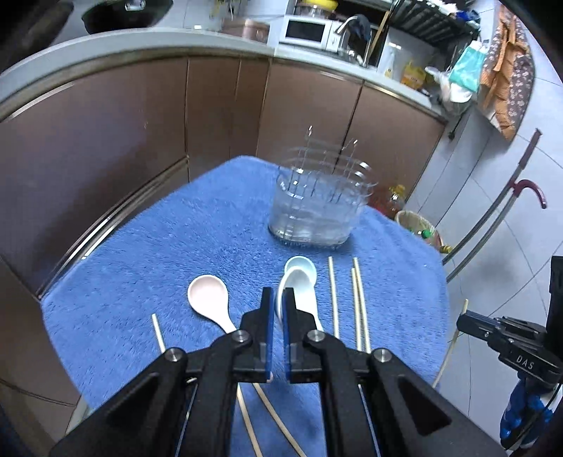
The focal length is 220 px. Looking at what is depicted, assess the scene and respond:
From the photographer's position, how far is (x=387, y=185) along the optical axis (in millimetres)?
1034

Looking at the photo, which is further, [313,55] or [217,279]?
[313,55]

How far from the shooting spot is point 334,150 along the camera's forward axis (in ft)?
3.337

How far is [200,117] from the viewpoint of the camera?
558 millimetres

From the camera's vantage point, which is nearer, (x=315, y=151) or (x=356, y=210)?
(x=356, y=210)

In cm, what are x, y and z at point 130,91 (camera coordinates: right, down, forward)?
(-29.4, -28.9, 27.7)

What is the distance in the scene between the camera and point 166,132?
17.75 inches

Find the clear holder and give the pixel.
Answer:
(317, 207)

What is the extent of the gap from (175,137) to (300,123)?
692mm

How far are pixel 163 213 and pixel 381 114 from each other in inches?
38.81

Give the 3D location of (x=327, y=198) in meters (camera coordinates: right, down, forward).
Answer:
(0.070, -0.054, 0.297)

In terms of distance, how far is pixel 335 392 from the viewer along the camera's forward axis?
2.00 inches

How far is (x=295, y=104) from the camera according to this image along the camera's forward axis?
36.07 inches

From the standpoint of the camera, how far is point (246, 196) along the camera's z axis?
1.368 feet

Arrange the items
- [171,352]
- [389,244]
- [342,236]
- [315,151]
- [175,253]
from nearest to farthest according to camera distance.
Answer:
[171,352], [175,253], [342,236], [389,244], [315,151]

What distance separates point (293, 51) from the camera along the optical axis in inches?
28.47

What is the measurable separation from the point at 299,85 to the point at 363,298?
3.212 feet

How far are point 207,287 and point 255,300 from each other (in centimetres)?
6.5
